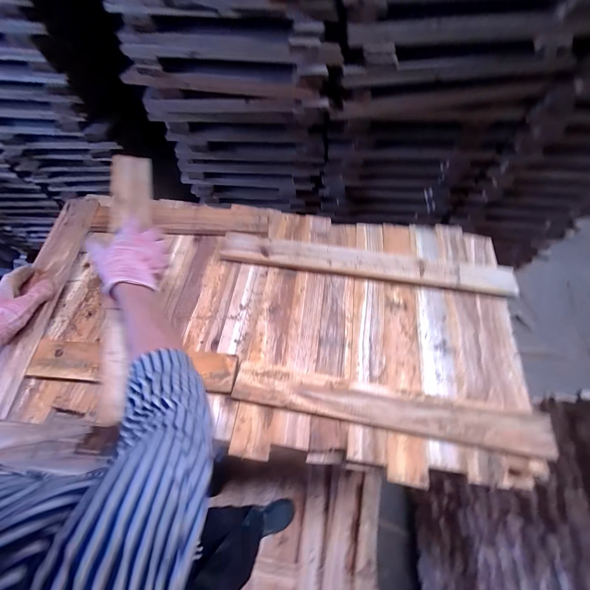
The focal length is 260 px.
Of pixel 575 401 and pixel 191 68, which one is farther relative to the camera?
pixel 575 401

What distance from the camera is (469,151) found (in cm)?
77.6

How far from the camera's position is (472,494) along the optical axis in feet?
3.61

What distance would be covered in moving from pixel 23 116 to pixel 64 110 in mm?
227

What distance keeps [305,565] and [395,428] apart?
91.7 cm

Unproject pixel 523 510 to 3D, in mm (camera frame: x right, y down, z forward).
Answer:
(777, 731, 881)

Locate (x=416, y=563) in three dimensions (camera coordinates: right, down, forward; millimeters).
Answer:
(684, 1514, 1461)

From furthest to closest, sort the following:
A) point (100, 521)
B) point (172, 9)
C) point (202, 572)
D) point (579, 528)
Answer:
point (579, 528), point (172, 9), point (202, 572), point (100, 521)

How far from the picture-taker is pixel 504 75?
59.6cm

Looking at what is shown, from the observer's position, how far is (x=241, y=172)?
92.5cm

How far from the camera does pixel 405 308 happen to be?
52.3 cm

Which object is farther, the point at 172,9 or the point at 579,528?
the point at 579,528

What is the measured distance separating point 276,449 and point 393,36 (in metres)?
1.30

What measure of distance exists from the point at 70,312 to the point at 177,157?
0.65 meters

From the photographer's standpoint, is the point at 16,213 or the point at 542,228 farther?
the point at 16,213

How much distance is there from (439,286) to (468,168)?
537mm

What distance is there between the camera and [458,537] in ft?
3.76

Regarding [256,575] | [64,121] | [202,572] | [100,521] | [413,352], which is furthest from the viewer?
[64,121]

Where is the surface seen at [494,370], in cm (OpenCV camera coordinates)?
(36.2, 13.8, 47.1)

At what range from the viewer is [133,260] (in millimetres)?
379

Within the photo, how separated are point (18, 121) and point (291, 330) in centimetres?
152.4

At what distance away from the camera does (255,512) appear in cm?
58.9

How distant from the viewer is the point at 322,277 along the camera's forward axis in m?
0.55
